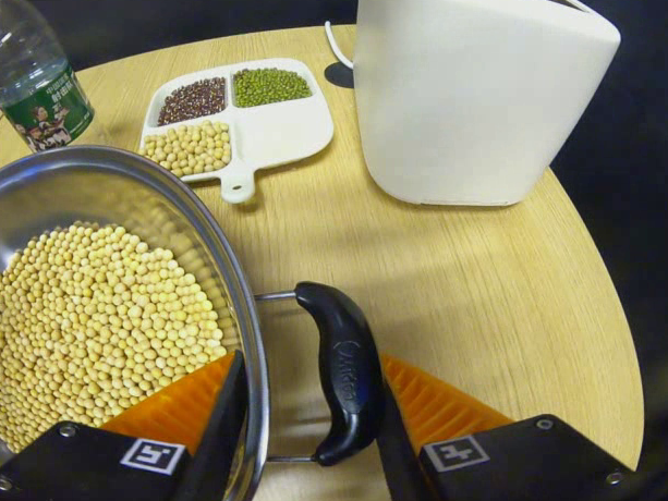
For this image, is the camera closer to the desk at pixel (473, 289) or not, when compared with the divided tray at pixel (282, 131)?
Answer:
Yes.
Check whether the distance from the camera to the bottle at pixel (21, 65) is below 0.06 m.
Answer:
No.
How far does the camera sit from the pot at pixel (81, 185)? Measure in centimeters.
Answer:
Around 17.2 cm.
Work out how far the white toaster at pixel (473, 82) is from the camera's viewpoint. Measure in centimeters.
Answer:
Around 12.9 cm.
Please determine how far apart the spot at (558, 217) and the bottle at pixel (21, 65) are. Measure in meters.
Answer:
Around 0.387 m.
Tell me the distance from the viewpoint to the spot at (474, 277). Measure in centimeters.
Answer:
Around 20.0 cm.
